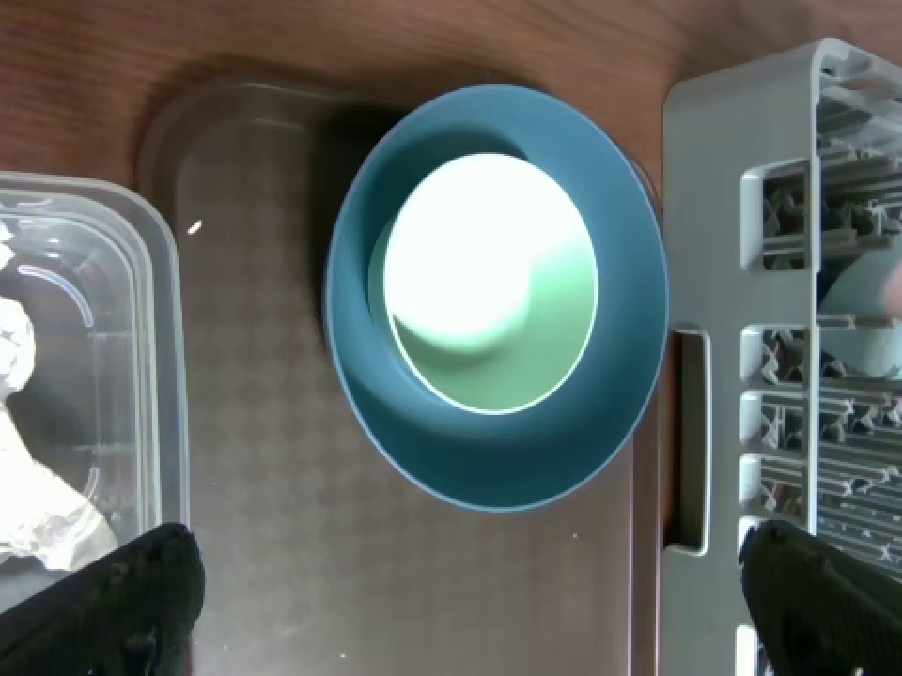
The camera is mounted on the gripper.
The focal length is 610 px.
Q: The brown tray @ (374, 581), left of the hand or right of it?
[A] right
[B] left
A: B
Q: Give the up/down error between the gripper's forward axis and the brown tray, measured in the wrist camera view.
[A] 17 centimetres down
[B] 17 centimetres up
A: A
Q: Along the approach direction, how far must the gripper still advance to reach the brown tray?
[A] 15 centimetres
[B] 4 centimetres
[C] 2 centimetres
[D] 8 centimetres
A: A
